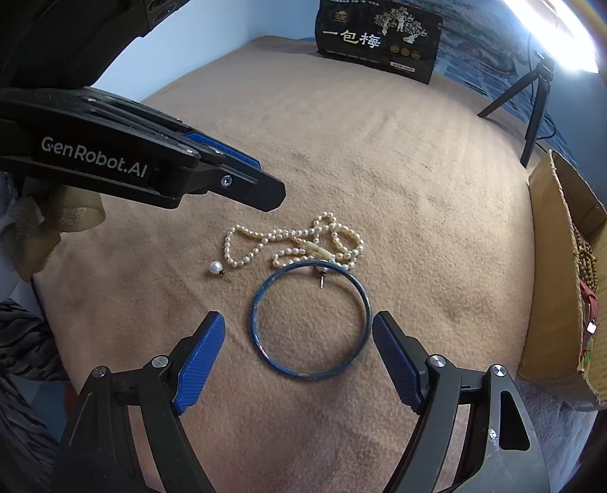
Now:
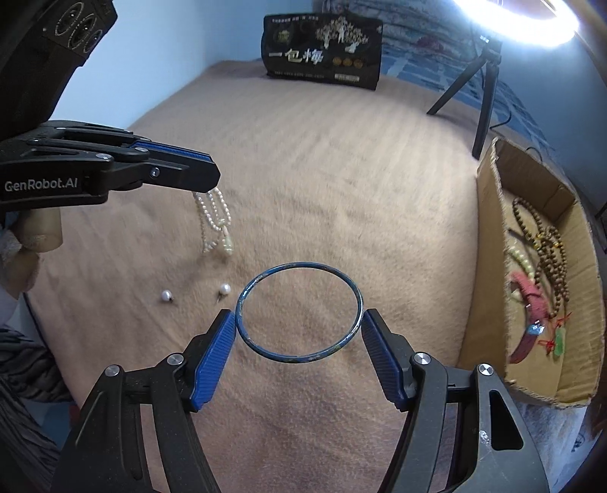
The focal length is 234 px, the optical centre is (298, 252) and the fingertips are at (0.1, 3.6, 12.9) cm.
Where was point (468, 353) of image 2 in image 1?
[533, 349]
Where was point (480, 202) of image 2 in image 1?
[536, 208]
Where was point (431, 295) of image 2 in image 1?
[504, 289]
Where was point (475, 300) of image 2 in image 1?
[536, 299]
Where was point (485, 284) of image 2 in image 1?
[550, 284]
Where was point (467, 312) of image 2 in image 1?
[529, 310]
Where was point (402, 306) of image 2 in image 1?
[483, 298]
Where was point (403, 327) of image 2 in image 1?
[483, 320]
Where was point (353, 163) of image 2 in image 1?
[424, 148]
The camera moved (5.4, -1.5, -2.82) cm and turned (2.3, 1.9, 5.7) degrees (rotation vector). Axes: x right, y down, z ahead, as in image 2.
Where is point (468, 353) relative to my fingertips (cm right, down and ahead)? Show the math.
In image 1: (533, 349)
Lens distortion: too large to triangulate
Depth by eye ≈ 12.0 cm
Right of the camera ≈ 11.9 cm
Down from the camera ≈ 7.1 cm
Offset = (right, down, depth) - fingertips = (11.9, 7.1, 12.0) - (0.1, 3.6, 12.9) = (11.8, 3.5, -0.9) cm
Is that point where the fingertips would close? no
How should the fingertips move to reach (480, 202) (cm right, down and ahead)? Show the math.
In image 1: (536, 208)
Lens distortion: too large to triangulate
Depth by eye ≈ 18.6 cm
Right of the camera ≈ 19.1 cm
Down from the camera ≈ -5.2 cm
Offset = (right, down, depth) - fingertips = (19.1, -5.2, 18.6) - (0.1, 3.6, 12.9) = (19.0, -8.8, 5.7) cm
Is that point where the fingertips would close? no
